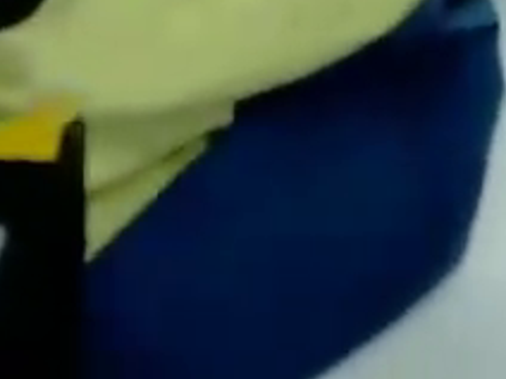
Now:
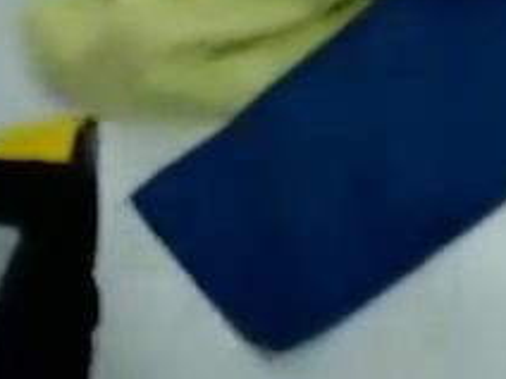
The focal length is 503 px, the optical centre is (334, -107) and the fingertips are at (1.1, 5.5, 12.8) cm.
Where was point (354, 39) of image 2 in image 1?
[189, 188]
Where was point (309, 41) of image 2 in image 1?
[143, 194]
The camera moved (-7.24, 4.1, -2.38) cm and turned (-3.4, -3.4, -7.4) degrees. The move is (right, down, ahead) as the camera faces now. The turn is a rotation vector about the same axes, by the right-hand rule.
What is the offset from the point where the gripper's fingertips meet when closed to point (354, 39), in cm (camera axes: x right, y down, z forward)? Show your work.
In image 1: (189, 188)
Lens distortion: too large to triangulate
Depth ≈ 21.3 cm
Right of the camera ≈ 0.9 cm
Down from the camera ≈ 6.4 cm
From the fingertips = (right, down, depth) - fingertips = (0.9, 6.4, 21.3) - (1.1, 5.5, 12.8) = (-0.2, 0.9, 8.5) cm
Would the fingertips close on that exact spot? no
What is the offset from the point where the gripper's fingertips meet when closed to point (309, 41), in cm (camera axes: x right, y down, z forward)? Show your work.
In image 1: (143, 194)
Lens distortion: too large to triangulate
Depth ≈ 21.1 cm
Right of the camera ≈ -1.1 cm
Down from the camera ≈ 6.5 cm
From the fingertips = (right, down, depth) - fingertips = (-1.1, 6.5, 21.1) - (1.1, 5.5, 12.8) = (-2.2, 1.0, 8.3) cm
Would the fingertips close on that exact spot? no
